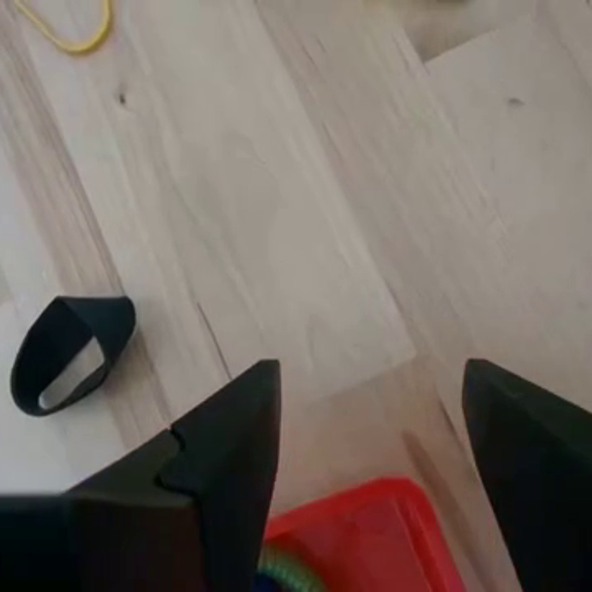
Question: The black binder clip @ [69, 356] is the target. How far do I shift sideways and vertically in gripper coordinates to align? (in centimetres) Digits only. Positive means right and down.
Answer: (-11.2, 4.1)

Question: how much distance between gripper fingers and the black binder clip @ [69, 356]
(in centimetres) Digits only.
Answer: 15.1

